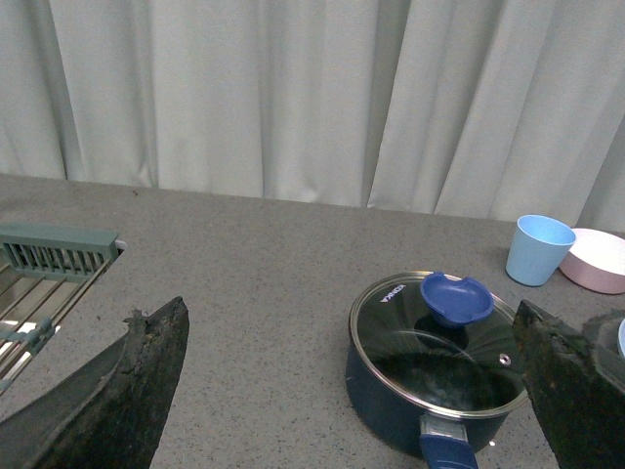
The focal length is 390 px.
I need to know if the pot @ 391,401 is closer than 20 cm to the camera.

no

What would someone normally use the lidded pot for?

It is normally used for cooking food such as soups or stews.

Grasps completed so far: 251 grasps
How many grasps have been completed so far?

So far, 251 grasps have been completed.

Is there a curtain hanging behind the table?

Yes, there is.

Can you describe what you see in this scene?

A grey speckled surface sits in front of a pale curtain, with a lidded cooking pot on the right and part of a rack on the left. A couple of small pastel containers stand near the back right corner. Two dark gripper fingers reach in from the lower edges.

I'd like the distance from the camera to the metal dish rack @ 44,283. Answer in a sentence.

In camera coordinates, the metal dish rack @ 44,283 has a depth of 61.0 cm.

